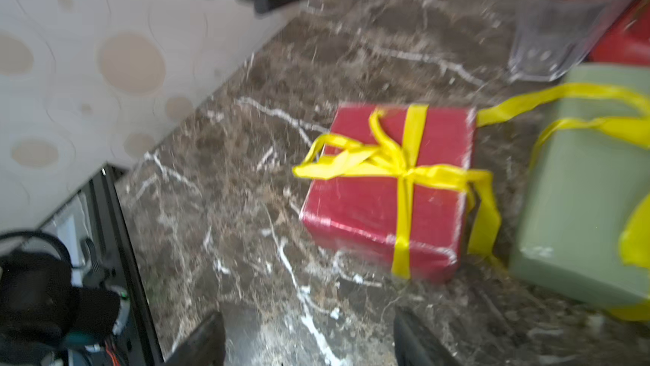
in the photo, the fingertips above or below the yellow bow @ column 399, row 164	Below.
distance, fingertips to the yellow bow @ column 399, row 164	16 cm.
